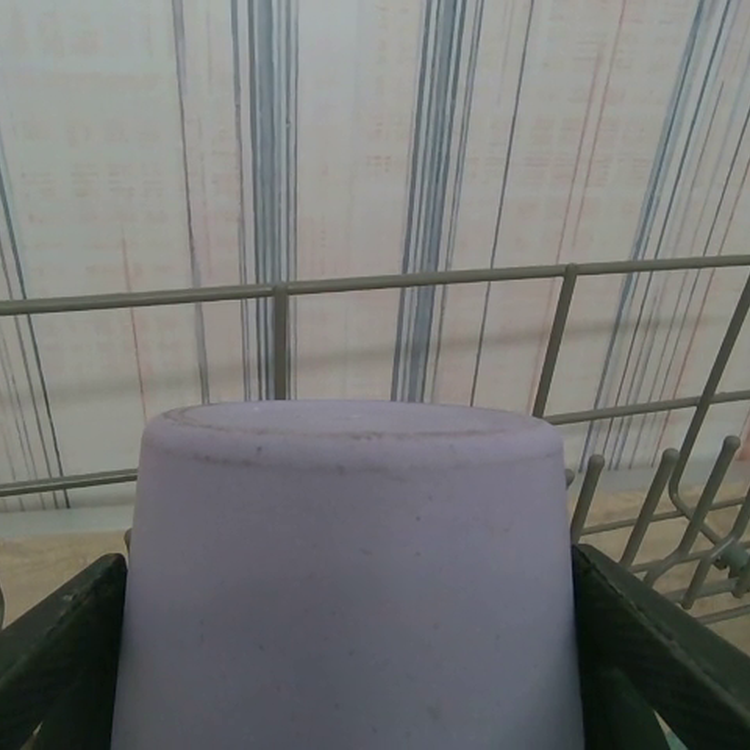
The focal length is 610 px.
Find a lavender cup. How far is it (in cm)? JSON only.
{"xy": [344, 578], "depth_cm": 6.1}
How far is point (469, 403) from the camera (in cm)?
37.9
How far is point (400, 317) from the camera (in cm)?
34.7
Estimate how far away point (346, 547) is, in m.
0.06
